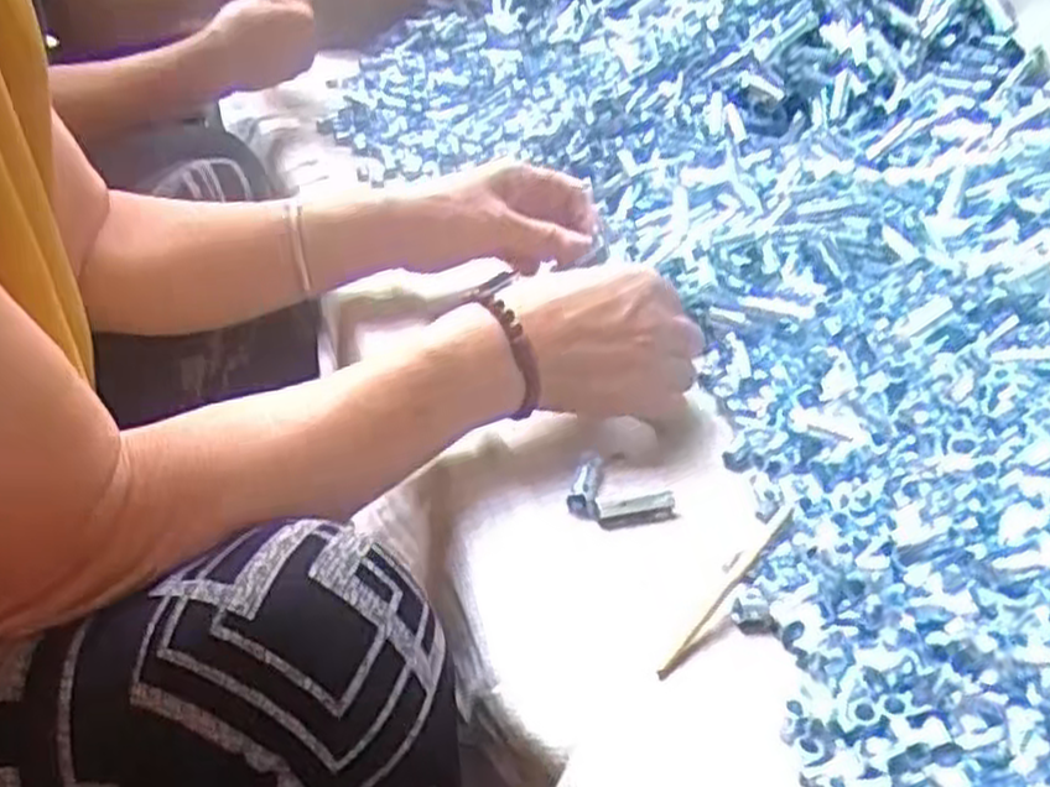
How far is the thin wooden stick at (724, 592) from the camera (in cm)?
41.1
